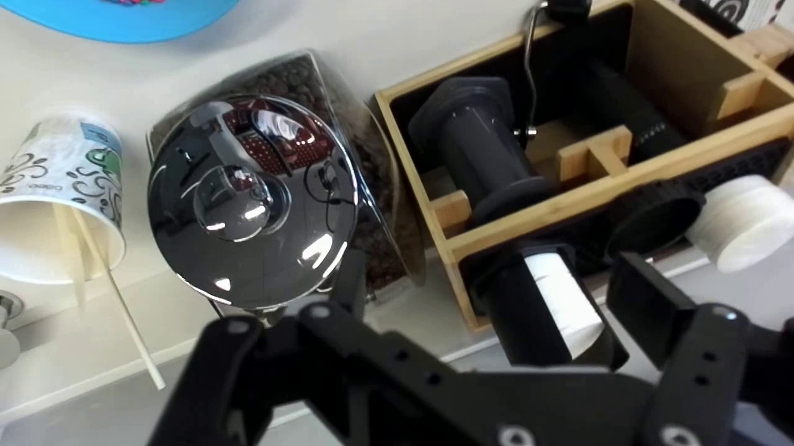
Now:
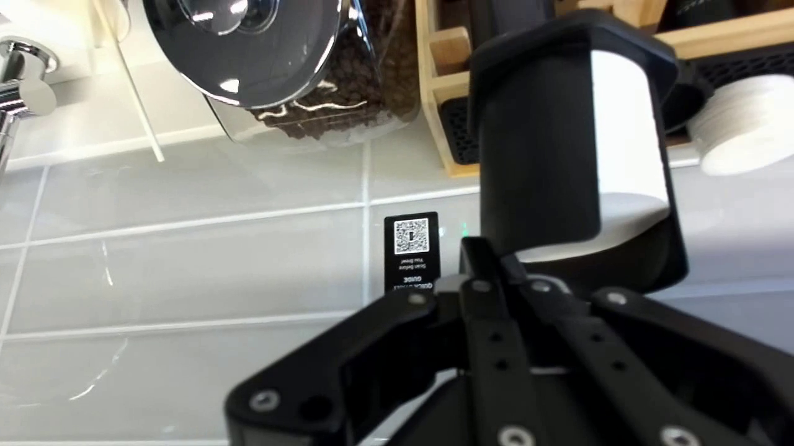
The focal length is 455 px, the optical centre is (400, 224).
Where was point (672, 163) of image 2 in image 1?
[678, 271]
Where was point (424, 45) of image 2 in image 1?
[430, 212]
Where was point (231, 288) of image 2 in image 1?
out of view
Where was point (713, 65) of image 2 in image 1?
[693, 178]
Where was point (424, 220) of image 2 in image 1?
hidden
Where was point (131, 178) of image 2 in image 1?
[108, 417]
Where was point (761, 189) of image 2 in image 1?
[770, 277]
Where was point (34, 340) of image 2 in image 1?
out of view
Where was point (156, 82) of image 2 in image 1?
[132, 304]
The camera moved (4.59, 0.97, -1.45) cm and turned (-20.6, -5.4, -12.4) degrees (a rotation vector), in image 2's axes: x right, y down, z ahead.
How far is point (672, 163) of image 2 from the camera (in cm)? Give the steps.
In image 1: (678, 271)
Lens distortion: small
Without the rotation = (678, 271) rotated by (20.6, 5.4, 12.4) degrees = (742, 173)
Shift in x = 742 - 672 = 70 px
Pixels from centre = 742 - 400 = 342 px
Depth = (focal length * move right - pixels from centre * move ahead) / shift = (455 * 4.59 - 342 * (-1.45)) / 70 = (2088.45 - (-495.9)) / 70 = 2584.35 / 70 = 36.9 cm
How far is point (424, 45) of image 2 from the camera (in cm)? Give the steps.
In image 1: (430, 212)
Lens distortion: small
Without the rotation = (430, 212) rotated by (20.6, 5.4, 12.4) degrees = (498, 52)
Shift in x = 498 - 424 = 74 px
Pixels from centre = 498 - 400 = 98 px
Depth = (focal length * move right - pixels from centre * move ahead) / shift = (455 * 4.59 - 98 * (-1.45)) / 74 = (2088.45 - (-142.1)) / 74 = 2230.55 / 74 = 30.1 cm
